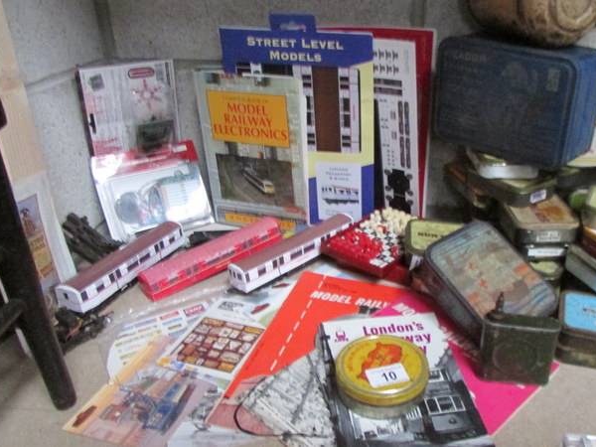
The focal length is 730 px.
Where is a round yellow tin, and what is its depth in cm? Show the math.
Location: (381, 374)
Endpoints: (335, 374), (427, 374)
Size in the image = 427 - 335 = 92 px
Real size ≈ 9.3 cm
Distance from the camera = focal length × real size / size in the image = 730 × 9.3 / 92 = 73.8 cm
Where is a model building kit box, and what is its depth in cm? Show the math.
Location: (325, 102)
Endpoints: (279, 15), (369, 212)
Size in the image = √((369 - 279)² + (212 - 15)²) = 217 px
Real size ≈ 28.7 cm
Distance from the camera = focal length × real size / size in the image = 730 × 28.7 / 217 = 96.5 cm
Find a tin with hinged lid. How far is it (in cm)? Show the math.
Location: (482, 278)
Endpoints: (423, 258), (556, 303)
Size in the image = √((556 - 423)² + (303 - 258)²) = 140 px
Real size ≈ 16.0 cm
Distance from the camera = focal length × real size / size in the image = 730 × 16.0 / 140 = 83.4 cm
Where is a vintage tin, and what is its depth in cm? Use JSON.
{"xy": [518, 98], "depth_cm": 87.0}
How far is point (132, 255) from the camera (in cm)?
90.3
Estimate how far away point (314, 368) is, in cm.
77.9
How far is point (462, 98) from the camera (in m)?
0.92
